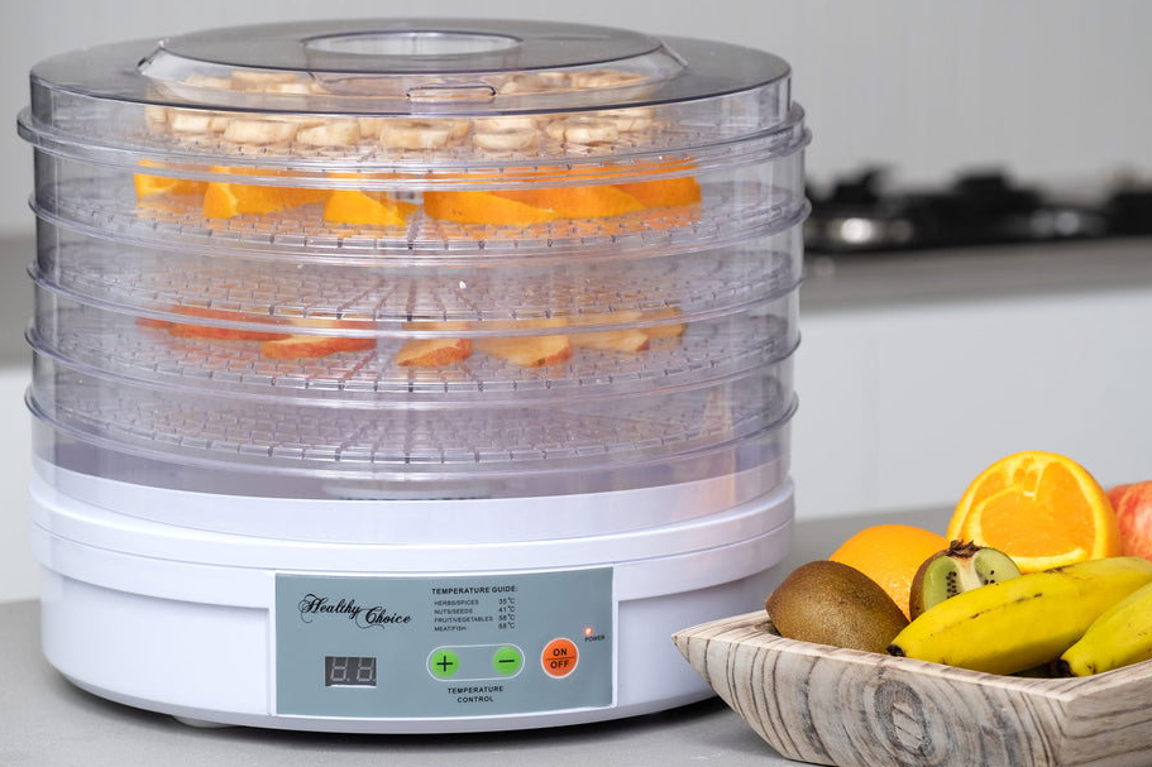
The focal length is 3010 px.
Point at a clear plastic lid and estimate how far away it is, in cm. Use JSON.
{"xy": [415, 99], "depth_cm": 128.6}
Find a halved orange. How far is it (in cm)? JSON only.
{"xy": [1037, 512], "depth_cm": 134.3}
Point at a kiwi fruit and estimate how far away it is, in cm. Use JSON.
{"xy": [835, 608], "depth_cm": 125.5}
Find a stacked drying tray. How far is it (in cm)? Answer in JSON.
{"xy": [415, 282], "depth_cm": 129.8}
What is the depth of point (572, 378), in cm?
130.4
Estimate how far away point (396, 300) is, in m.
1.29
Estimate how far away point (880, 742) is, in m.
1.25
